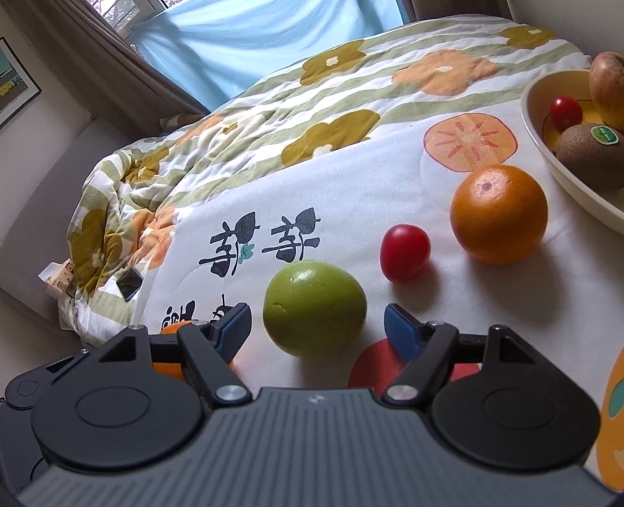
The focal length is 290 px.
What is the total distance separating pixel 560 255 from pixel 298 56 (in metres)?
1.498

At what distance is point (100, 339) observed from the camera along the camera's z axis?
61.7 centimetres

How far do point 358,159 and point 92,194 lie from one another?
92.6cm

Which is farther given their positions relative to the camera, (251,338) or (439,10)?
(439,10)

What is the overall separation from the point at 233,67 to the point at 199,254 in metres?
1.411

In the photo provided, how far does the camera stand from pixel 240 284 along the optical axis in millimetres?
232

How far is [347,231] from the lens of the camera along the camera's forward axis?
214 mm

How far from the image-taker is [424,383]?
60 millimetres

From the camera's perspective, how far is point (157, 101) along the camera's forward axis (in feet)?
4.380

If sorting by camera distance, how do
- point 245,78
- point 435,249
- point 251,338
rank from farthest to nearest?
point 245,78, point 251,338, point 435,249

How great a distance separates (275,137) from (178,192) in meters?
0.376

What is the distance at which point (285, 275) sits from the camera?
137 millimetres

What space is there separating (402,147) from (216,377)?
0.775 ft

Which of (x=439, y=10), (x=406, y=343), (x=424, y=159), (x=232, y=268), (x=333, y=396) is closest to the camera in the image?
(x=333, y=396)

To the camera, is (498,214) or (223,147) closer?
(498,214)

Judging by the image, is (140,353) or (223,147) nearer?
(140,353)

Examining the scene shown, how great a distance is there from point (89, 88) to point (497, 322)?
6.223 ft

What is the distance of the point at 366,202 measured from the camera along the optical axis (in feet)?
0.733

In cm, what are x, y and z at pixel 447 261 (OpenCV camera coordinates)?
(8.1, 1.3, 16.4)

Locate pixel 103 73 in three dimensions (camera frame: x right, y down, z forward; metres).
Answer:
(-1.158, -0.907, 1.074)

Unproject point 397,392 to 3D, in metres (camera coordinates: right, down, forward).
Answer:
(0.019, 0.035, 0.058)

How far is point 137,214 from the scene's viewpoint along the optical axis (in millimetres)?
847

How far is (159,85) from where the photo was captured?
48.73 inches
